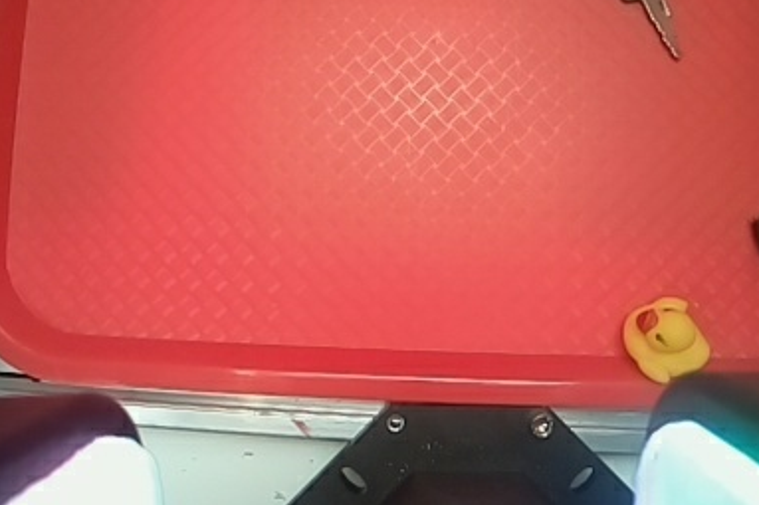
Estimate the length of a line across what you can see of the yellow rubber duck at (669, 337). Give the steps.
True size ≈ 2.9 cm
Edge pixels: (631, 357), (695, 325)
Apparent size = √((695 - 631)² + (357 - 325)²) = 72 px
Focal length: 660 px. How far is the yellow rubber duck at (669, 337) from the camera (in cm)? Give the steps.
Distance from the camera = focal length × true size / apparent size = 660 × 2.9 / 72 = 26.6 cm
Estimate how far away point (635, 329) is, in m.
0.274
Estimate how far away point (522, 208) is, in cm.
28.8
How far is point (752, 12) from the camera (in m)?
0.291
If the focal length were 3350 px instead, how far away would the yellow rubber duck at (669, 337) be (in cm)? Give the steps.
Distance from the camera = focal length × true size / apparent size = 3350 × 2.9 / 72 = 134.9 cm
